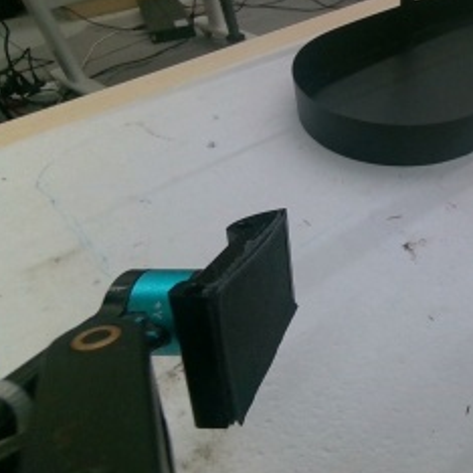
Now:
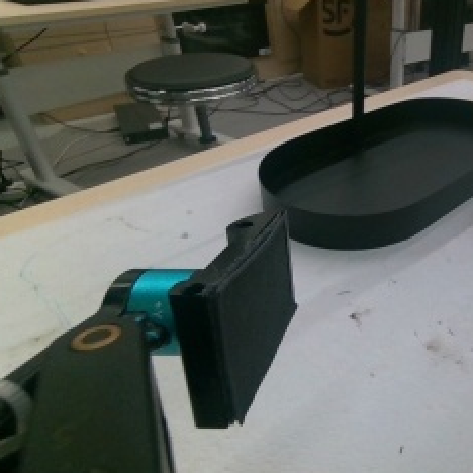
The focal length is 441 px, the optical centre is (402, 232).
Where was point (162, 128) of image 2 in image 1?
[188, 25]
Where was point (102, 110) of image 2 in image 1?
[125, 4]
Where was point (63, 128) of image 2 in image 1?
[88, 25]
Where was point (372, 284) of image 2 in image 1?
[428, 208]
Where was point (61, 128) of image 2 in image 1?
[86, 25]
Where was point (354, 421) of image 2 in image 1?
[412, 372]
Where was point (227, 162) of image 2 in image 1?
[256, 59]
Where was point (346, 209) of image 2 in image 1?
[394, 117]
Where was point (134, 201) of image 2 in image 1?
[154, 103]
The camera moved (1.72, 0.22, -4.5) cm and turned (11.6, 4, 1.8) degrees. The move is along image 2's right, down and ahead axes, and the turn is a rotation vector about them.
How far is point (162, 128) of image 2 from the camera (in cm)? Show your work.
In image 1: (188, 25)
Lens distortion: small
Corrected for the turn = (188, 25) rotated by (-11.6, -4, -1.8) degrees = (160, 127)
Disparity in x = 160 − 162 = -2 px, too small to triangulate
Depth ≈ 195.4 cm
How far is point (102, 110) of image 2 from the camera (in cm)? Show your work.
In image 1: (125, 4)
Lens distortion: small
Corrected for the turn = (125, 4) rotated by (-11.6, -4, -1.8) degrees = (99, 109)
Disparity in x = 99 − 102 = -3 px, too small to triangulate
Depth ≈ 210.8 cm
